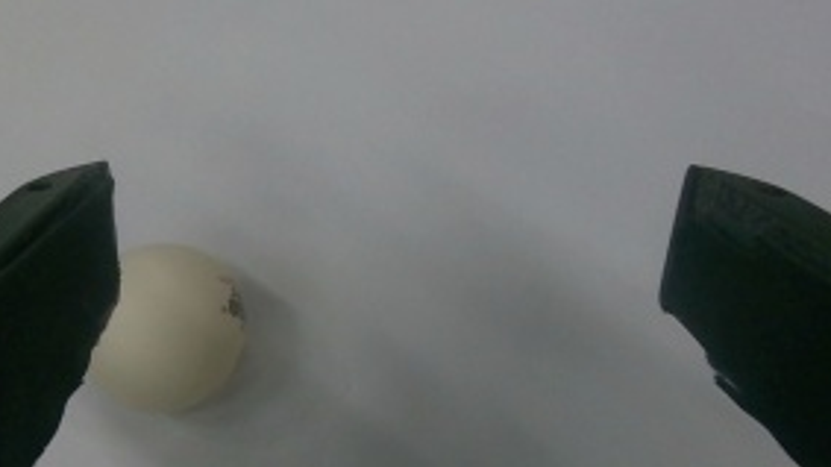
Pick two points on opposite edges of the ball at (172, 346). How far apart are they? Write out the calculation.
True size ≈ 3.8 cm
Opposite edges: (153, 410), (201, 253)
Size in pixels = √((201 - 153)² + (410 - 253)²) = 164 px
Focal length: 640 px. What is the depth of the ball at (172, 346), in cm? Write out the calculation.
Distance = focal length · true size / size in pixels = 640 · 3.8 / 164 = 14.8 cm
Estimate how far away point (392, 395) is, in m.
0.172
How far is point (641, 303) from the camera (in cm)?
18.5
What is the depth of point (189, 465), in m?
0.162
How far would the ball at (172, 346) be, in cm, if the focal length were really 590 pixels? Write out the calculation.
Distance = focal length · true size / size in pixels = 590 · 3.8 / 164 = 13.7 cm
